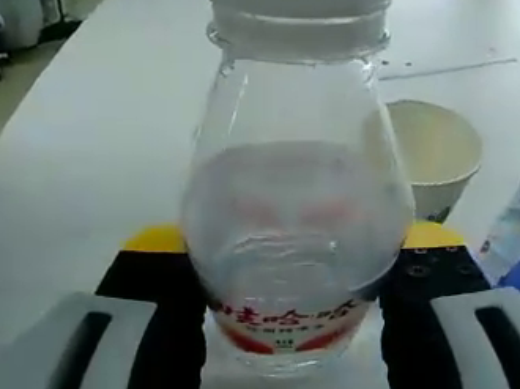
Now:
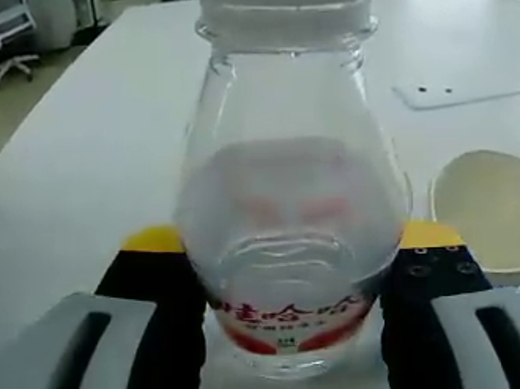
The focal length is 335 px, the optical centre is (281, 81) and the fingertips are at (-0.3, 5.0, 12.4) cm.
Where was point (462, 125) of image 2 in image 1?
[423, 92]
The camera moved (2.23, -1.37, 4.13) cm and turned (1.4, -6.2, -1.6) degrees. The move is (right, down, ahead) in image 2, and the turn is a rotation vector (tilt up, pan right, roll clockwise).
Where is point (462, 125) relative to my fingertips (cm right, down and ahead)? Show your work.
In image 1: (423, 92)
Lens distortion: too large to triangulate
Depth ≈ 29.8 cm
Right of the camera ≈ 18.1 cm
Down from the camera ≈ 4.4 cm
From the fingertips = (right, down, depth) - fingertips = (18.1, 4.4, 29.8) - (-0.3, 5.0, 12.4) = (18.4, -0.6, 17.4) cm
Would the fingertips close on that exact spot? no
